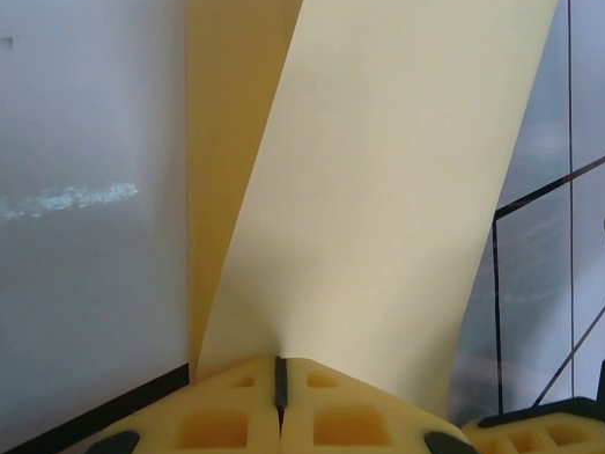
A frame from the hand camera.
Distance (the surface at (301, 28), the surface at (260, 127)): 2 cm
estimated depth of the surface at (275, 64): 8 cm
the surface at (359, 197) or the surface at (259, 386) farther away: the surface at (359, 197)
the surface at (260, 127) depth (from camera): 8 cm
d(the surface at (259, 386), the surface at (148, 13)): 6 cm
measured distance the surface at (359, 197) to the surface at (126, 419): 6 cm
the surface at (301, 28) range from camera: 8 cm
